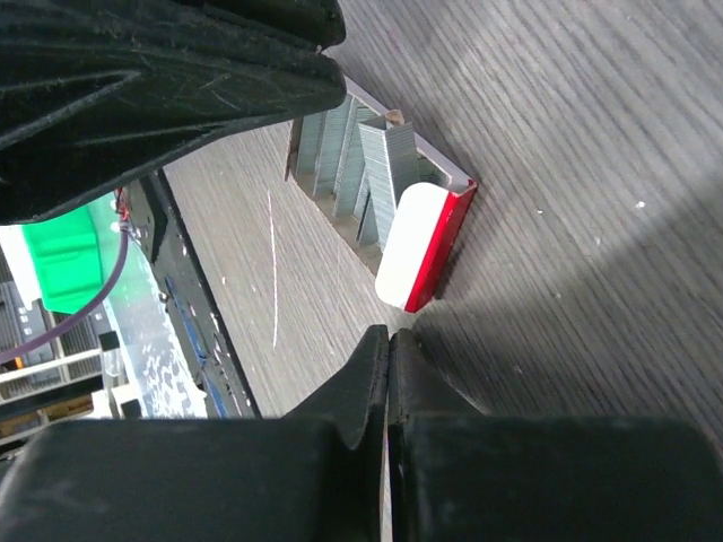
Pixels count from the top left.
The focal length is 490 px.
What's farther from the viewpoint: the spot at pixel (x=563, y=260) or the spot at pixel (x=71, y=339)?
spot at pixel (x=71, y=339)
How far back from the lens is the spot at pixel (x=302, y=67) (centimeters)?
9.0
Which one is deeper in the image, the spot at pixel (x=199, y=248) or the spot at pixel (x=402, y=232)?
spot at pixel (x=199, y=248)
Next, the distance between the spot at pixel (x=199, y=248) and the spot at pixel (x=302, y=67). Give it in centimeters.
24.4
